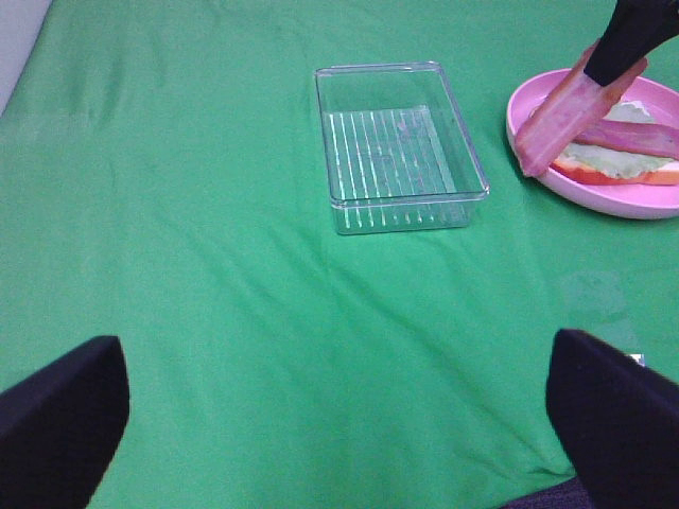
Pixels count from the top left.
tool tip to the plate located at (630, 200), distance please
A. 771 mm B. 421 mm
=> B.
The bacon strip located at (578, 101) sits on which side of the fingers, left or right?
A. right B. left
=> A.
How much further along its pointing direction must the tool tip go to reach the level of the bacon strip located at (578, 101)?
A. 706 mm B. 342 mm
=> B.
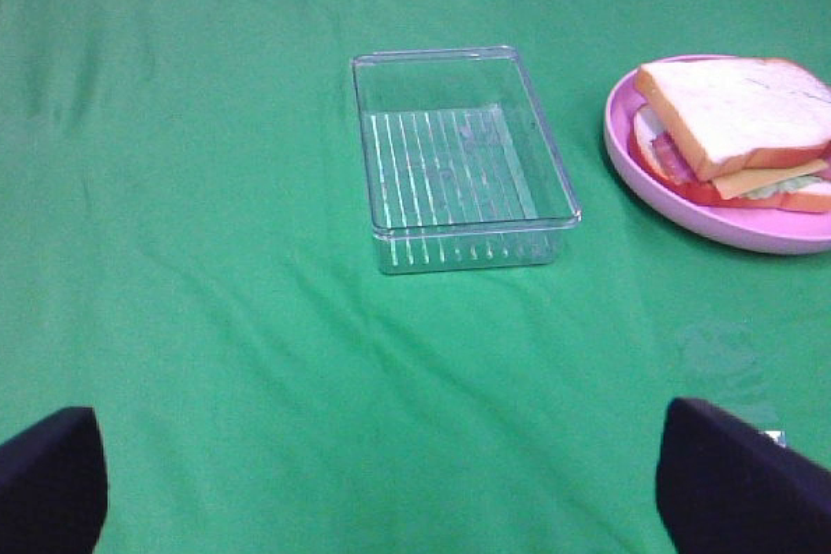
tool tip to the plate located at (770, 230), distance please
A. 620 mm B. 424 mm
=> B.
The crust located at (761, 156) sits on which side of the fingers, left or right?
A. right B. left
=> A.
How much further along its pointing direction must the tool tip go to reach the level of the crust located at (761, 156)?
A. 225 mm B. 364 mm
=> B.
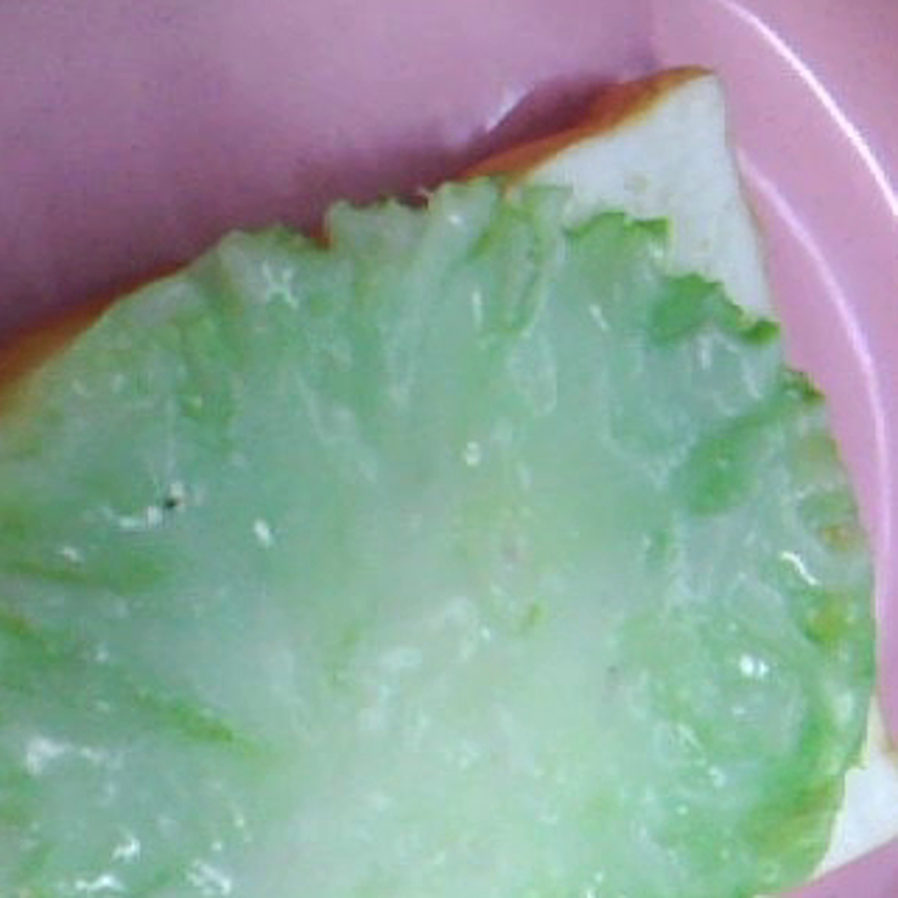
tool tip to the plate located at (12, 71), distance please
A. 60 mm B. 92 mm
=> B.
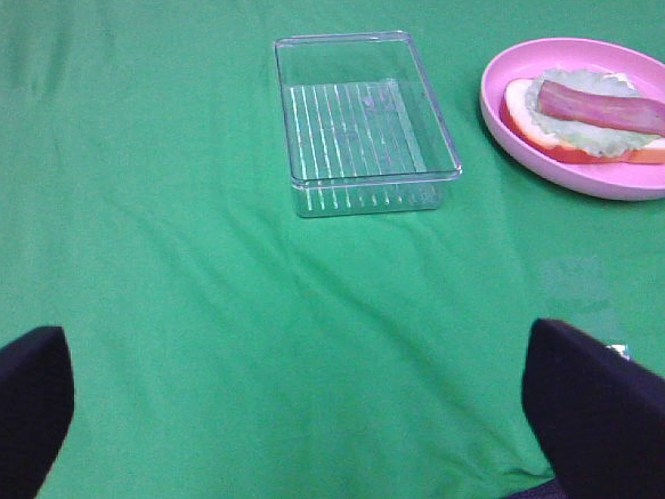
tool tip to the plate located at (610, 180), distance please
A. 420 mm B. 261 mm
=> A.
